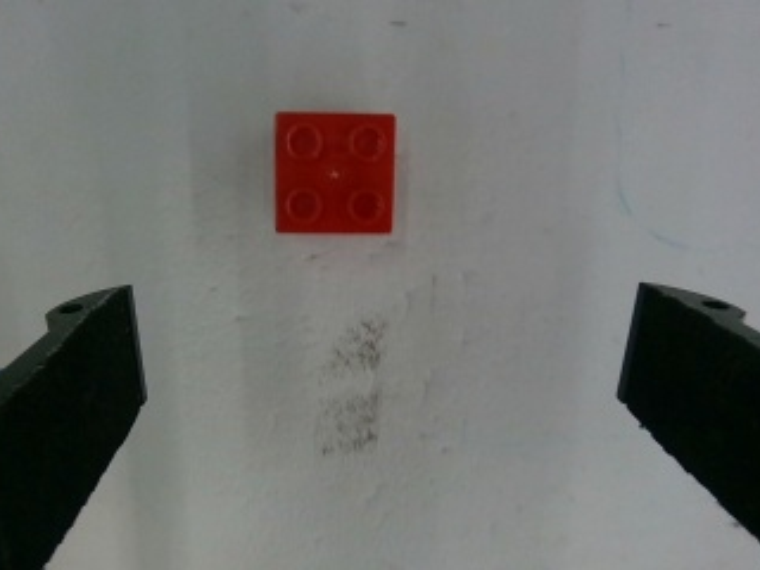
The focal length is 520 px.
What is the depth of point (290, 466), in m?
0.194
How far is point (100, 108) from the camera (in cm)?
16.8
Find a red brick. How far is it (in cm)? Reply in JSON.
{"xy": [333, 172], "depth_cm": 13.4}
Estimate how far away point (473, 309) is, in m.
0.185
